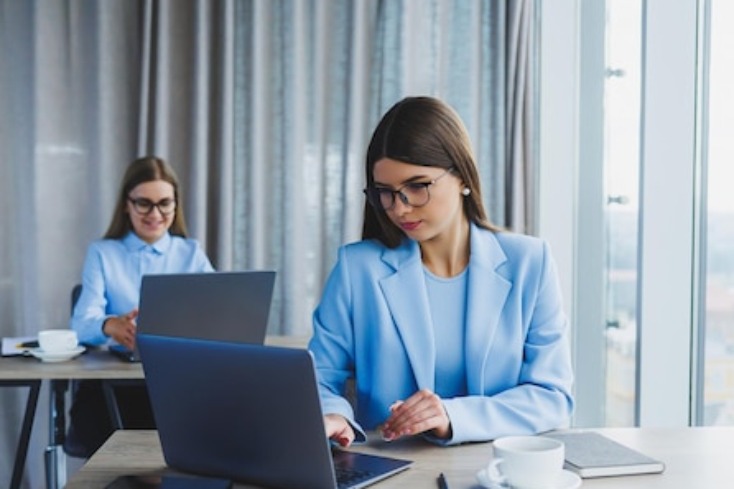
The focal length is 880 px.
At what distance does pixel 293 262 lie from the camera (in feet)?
12.4

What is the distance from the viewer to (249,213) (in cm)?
380

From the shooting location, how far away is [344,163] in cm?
381

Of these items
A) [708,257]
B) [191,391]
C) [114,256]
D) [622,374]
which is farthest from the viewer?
[114,256]

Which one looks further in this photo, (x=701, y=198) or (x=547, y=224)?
(x=547, y=224)

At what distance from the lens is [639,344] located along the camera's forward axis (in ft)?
8.16

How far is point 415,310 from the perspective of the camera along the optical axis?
6.01ft

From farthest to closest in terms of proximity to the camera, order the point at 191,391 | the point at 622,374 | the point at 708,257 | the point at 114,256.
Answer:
the point at 114,256 > the point at 622,374 > the point at 708,257 > the point at 191,391

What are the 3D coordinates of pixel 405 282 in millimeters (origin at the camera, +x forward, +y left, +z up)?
(1849, -81, -79)

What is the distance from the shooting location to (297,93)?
380cm

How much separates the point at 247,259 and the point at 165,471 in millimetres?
2427

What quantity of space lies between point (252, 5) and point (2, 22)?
1101mm

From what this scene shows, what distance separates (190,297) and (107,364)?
38 centimetres

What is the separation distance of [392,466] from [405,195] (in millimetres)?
584

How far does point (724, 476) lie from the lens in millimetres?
1384

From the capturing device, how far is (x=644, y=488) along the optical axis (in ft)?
4.34

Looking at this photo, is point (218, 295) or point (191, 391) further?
point (218, 295)

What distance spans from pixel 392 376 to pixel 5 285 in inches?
102

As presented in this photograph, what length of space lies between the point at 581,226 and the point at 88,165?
211 cm

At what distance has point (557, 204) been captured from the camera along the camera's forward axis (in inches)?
139

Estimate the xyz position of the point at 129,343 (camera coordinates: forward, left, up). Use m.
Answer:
(2.70, 0.74, -0.31)

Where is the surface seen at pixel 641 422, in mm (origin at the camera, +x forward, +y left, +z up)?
(2563, -789, -513)
